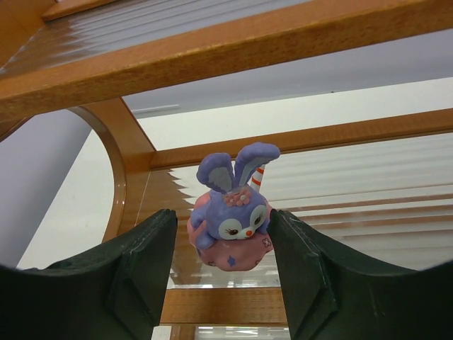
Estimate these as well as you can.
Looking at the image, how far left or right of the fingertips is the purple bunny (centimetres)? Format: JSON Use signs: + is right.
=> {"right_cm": 0.8}
